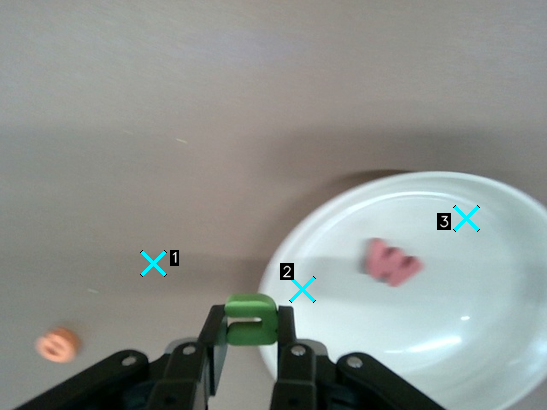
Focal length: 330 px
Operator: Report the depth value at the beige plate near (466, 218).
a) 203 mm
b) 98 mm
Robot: a
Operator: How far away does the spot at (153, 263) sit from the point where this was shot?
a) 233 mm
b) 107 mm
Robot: a
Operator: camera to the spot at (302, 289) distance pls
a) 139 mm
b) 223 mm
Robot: b
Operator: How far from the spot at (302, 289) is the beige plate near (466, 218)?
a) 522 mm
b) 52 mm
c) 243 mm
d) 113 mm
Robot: d
